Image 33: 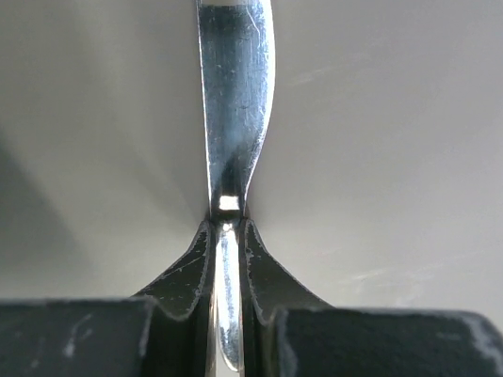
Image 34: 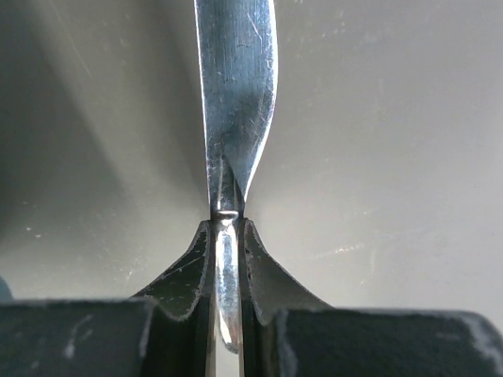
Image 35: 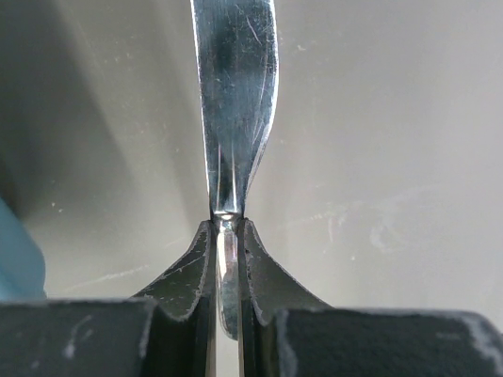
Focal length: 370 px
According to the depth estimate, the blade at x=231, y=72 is 12.4 cm from the camera.
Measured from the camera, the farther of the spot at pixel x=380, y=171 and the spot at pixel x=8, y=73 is the spot at pixel x=380, y=171.
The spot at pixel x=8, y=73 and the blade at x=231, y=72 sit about 11.3 cm from each other.
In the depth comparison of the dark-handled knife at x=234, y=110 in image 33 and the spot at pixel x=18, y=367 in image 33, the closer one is the spot at pixel x=18, y=367 in image 33.
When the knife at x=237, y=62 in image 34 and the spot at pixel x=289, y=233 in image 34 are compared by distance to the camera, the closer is the knife at x=237, y=62 in image 34.
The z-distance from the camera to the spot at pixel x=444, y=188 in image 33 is 14.7 cm.
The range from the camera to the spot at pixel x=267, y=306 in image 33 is 7.1 cm.
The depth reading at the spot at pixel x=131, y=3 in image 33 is 10.0 cm.
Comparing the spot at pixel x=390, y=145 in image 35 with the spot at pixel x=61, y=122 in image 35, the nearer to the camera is the spot at pixel x=61, y=122 in image 35.
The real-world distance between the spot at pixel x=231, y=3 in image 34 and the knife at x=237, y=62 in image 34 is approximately 1.8 cm.
